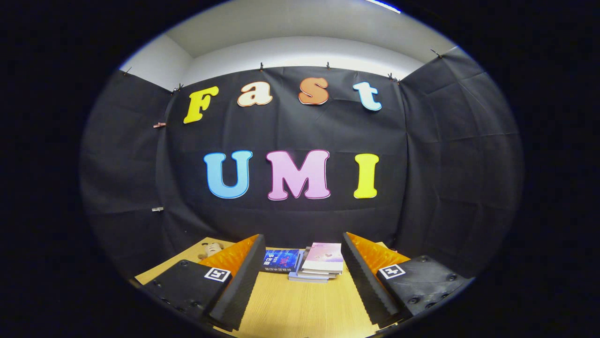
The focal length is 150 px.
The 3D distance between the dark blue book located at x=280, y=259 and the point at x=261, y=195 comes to forty-four centimetres.
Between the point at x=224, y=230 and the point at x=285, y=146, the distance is seventy-six centimetres.
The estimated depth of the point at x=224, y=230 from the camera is eighty-nine centimetres.
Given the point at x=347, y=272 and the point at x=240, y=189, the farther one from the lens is the point at x=240, y=189.
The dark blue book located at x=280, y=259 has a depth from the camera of sixty centimetres.
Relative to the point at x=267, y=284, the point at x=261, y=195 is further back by forty-two centimetres.
